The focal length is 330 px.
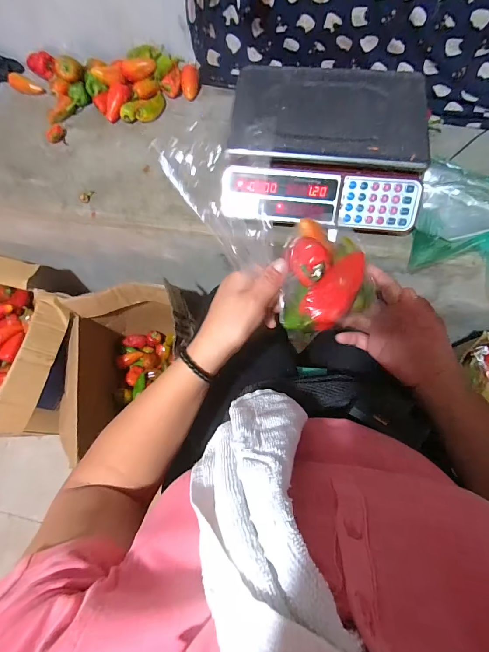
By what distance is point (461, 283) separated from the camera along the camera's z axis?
0.654 meters

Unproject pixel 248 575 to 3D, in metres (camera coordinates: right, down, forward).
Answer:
(0.002, 0.107, 0.140)

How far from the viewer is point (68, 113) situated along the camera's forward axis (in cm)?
76.5

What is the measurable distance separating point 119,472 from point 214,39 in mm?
822

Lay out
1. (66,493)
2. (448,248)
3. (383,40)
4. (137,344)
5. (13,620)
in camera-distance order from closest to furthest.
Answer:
(13,620) → (66,493) → (448,248) → (383,40) → (137,344)

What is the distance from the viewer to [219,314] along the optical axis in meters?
0.319

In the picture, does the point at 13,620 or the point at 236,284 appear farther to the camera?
the point at 236,284

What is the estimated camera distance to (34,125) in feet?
2.449

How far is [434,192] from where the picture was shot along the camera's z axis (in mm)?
612

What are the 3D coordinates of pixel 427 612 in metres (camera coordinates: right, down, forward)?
(0.085, 0.132, 0.151)

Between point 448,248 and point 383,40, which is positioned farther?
point 383,40

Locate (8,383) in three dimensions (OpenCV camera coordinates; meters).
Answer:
(-0.503, 0.124, 0.698)

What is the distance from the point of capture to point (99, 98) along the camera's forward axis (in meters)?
0.741

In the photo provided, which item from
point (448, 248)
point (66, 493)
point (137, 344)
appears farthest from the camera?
point (137, 344)

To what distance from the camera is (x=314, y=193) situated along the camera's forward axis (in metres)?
0.578

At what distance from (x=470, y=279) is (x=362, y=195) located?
10.95 inches

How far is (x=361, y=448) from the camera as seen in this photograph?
0.934 feet

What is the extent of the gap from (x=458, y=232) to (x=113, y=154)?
2.338ft

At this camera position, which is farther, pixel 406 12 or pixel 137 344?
pixel 137 344

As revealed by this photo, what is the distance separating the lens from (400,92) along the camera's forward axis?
2.102ft

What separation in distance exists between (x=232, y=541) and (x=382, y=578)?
0.077m

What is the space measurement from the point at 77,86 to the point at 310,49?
52.0 cm

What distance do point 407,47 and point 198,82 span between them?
44.6cm
